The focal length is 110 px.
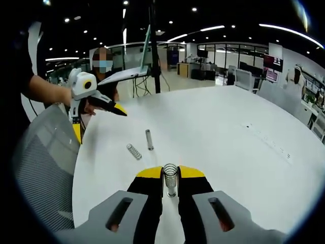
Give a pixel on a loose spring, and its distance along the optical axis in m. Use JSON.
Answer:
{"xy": [133, 150], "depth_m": 0.262}

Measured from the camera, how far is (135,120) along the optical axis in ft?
1.307

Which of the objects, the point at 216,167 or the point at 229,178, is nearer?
the point at 229,178

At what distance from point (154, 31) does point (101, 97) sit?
0.513 m

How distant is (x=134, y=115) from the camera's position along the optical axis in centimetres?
42.9

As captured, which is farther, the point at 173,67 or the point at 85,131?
the point at 173,67

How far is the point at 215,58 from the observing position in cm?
476.8

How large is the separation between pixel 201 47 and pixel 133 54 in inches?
153.86

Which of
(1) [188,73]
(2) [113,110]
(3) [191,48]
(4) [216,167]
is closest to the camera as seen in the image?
(4) [216,167]

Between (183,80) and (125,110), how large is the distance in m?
4.425

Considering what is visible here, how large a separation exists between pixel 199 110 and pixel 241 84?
232.5cm

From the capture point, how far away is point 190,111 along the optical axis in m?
0.452

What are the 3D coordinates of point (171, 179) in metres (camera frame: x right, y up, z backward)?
(0.006, -0.072, -0.117)

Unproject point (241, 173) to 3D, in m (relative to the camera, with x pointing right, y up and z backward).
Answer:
(0.173, -0.125, -0.183)

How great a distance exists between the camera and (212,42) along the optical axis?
14.652 ft

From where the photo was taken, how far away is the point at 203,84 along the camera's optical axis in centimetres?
385.4

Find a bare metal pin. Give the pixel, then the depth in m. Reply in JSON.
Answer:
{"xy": [149, 140], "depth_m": 0.253}

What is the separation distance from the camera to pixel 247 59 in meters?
3.402

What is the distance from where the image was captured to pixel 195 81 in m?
4.443
